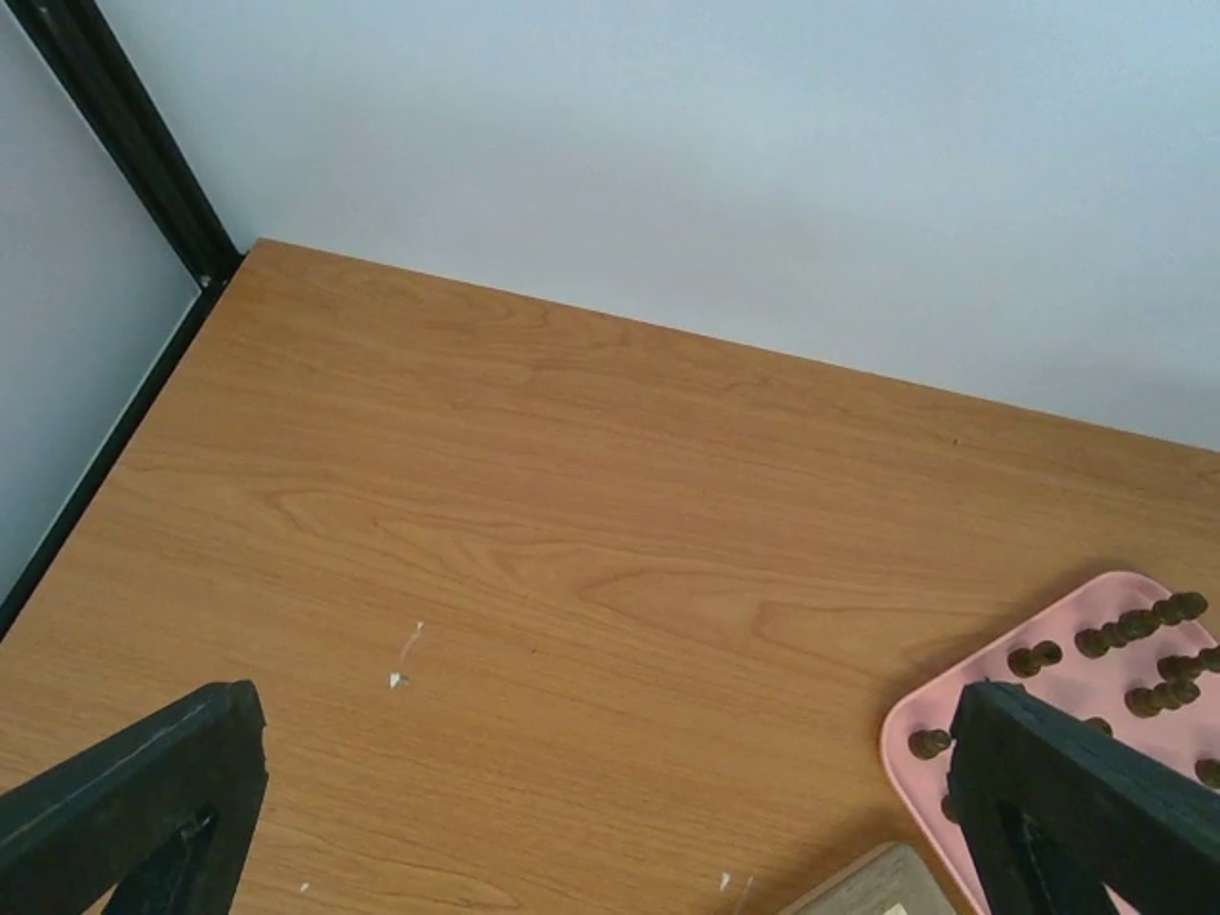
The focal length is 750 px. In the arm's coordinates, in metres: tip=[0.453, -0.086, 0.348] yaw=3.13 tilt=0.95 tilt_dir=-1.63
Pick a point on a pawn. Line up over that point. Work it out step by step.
Pawn: at (1026, 662)
Going straight down, the gripper lands at: (567, 843)
Offset right in the image ≈ 0.262 m
Offset up in the image ≈ 0.093 m
Image right, in the arm's axes = (cos(yaw), sin(yaw)) = (cos(3.13), sin(3.13)) = (-1.000, 0.012)
Image up, in the arm's axes = (-sin(yaw), cos(yaw)) = (-0.012, -1.000)
Move = offset right × image right + offset up × image up = 0.262 × (-1.000, 0.012) + 0.093 × (-0.012, -1.000) = (-0.263, -0.090) m
New position = tip + move = (0.453, -0.086) + (-0.263, -0.090) = (0.190, -0.176) m
Length of the move = √((-0.263)² + (-0.090)²) = 0.278 m
Lined up before moving (within 0.02 m)? 0.278 ≥ 0.02, so no
